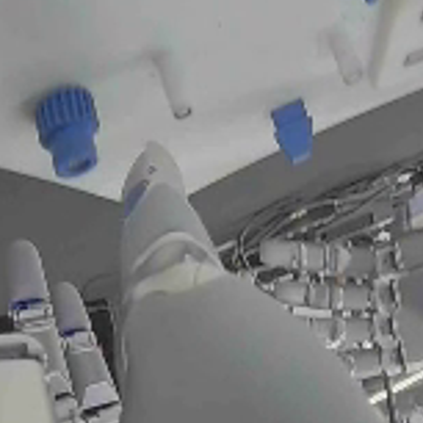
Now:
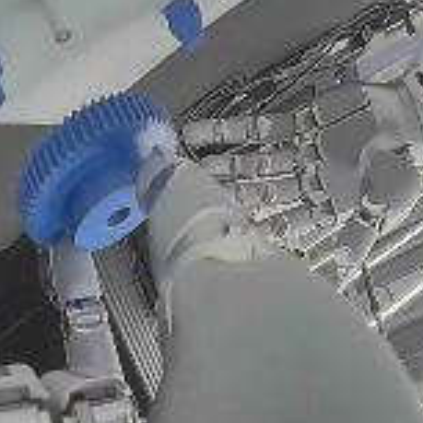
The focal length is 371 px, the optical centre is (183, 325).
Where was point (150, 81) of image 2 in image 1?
[225, 184]
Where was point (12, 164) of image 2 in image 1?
[78, 237]
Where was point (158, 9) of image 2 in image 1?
[267, 110]
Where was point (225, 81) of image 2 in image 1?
[290, 196]
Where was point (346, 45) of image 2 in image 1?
[409, 179]
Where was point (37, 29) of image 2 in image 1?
[149, 94]
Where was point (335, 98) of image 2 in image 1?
[419, 243]
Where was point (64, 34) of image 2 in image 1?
[184, 110]
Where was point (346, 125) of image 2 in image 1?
out of view
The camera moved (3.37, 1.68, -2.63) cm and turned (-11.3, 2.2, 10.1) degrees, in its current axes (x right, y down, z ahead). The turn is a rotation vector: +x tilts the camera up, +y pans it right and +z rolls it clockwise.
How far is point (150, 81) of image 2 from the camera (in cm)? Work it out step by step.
Same point in image 1: (225, 184)
Lens distortion: too large to triangulate
Estimated depth ≈ 31.1 cm
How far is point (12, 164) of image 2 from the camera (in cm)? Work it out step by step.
Same point in image 1: (78, 237)
Lens distortion: too large to triangulate
Estimated depth ≈ 28.9 cm
